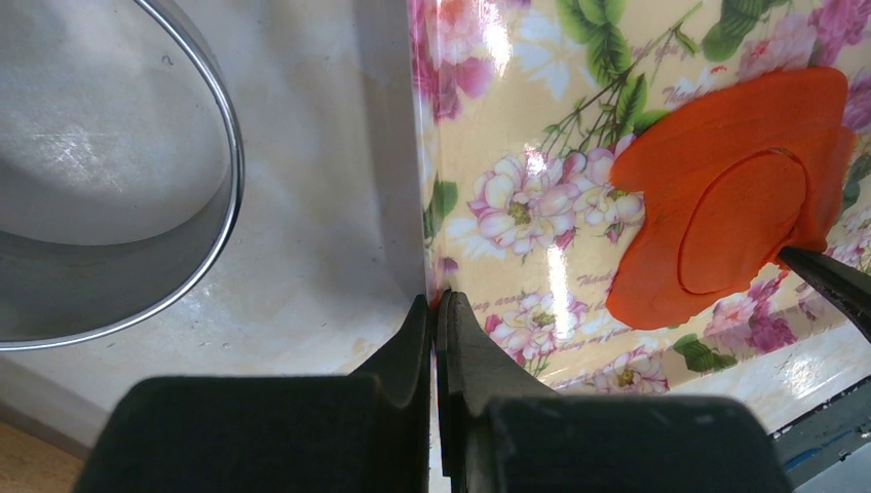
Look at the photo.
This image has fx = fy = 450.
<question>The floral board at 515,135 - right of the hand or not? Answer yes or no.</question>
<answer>Yes.</answer>
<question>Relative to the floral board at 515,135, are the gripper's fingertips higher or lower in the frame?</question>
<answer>Lower.</answer>
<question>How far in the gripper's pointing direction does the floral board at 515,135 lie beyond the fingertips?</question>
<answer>0.027 metres.</answer>
